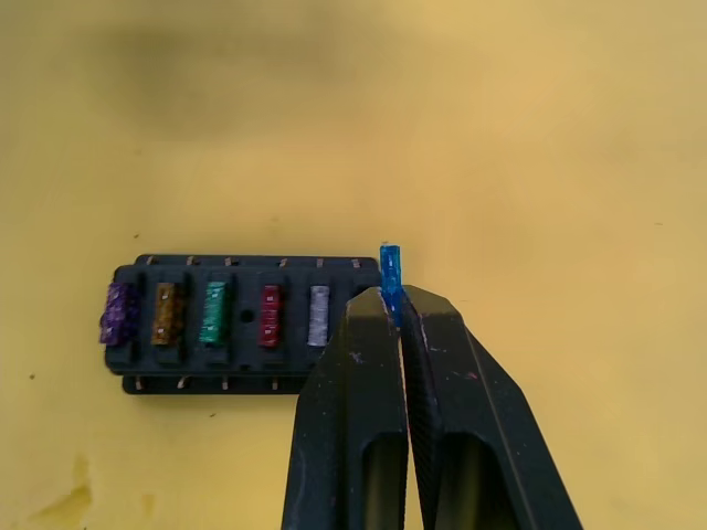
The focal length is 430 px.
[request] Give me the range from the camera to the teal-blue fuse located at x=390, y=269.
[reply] Around 0.103 meters.
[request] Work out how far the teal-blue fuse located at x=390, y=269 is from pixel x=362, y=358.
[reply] About 0.037 meters, straight-line.
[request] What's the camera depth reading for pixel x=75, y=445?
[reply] Around 0.159 meters.
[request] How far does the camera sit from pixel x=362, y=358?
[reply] Its depth is about 0.069 meters.
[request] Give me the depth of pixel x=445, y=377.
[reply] Somewhere near 0.067 meters.
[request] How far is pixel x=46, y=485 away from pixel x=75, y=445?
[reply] Around 0.016 meters, point to point.
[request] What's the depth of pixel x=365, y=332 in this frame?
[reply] The camera is 0.074 meters from pixel x=365, y=332.
